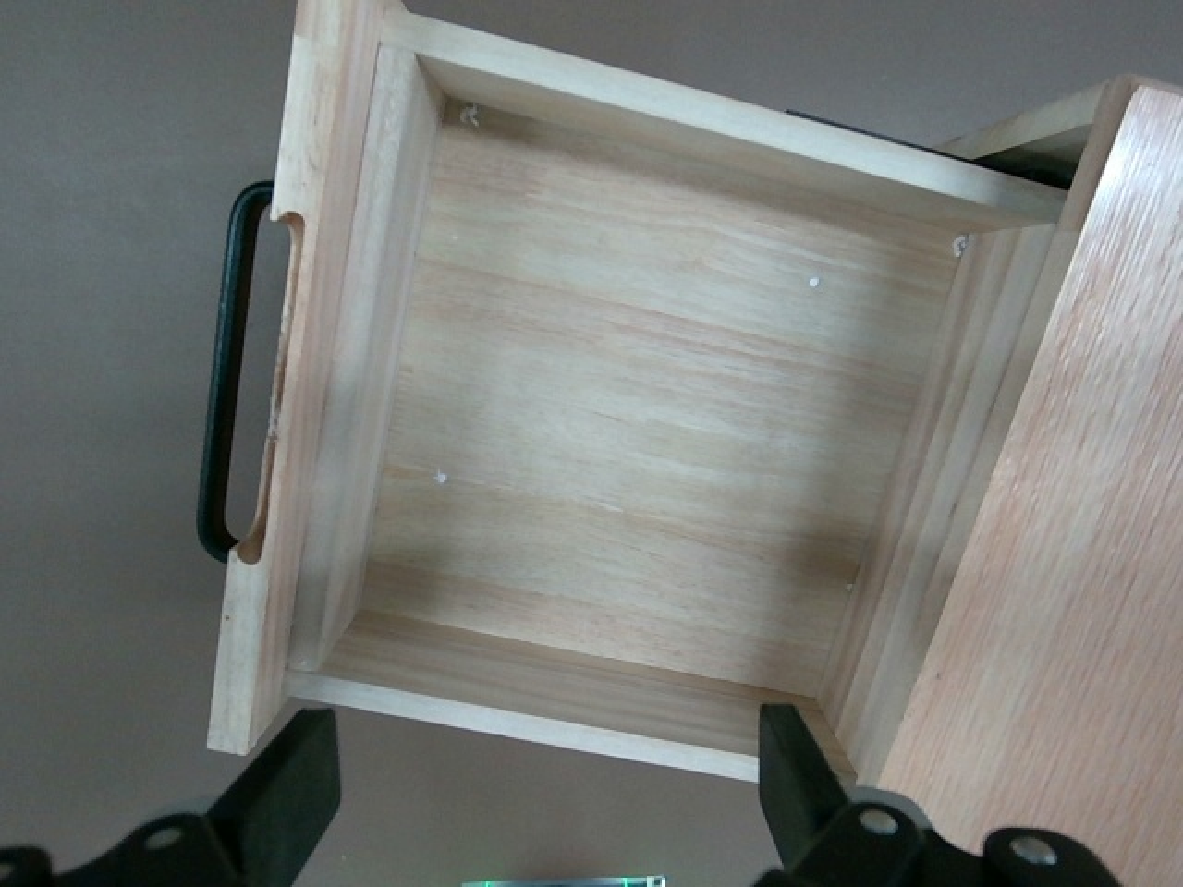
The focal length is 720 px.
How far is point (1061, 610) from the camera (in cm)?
26.1
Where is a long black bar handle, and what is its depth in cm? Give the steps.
Position in the image: (228, 372)
Edge pixels: (214, 556), (251, 182)
Size in the image = sqrt((251 - 214)^2 + (556 - 182)^2) = 376 px
Real size ≈ 16.4 cm
Distance from the camera = focal length * real size / size in the image = 720 * 16.4 / 376 = 31.4 cm
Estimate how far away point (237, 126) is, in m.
0.53
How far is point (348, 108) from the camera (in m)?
0.25
